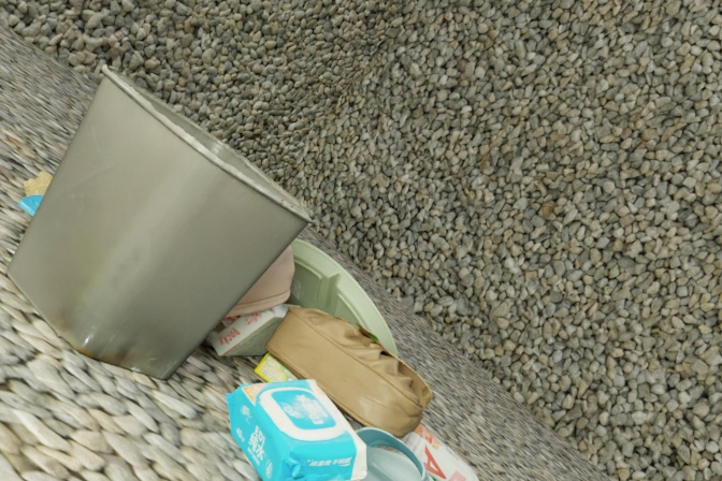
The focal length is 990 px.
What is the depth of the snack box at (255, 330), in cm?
124.5
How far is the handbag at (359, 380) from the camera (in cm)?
117.1
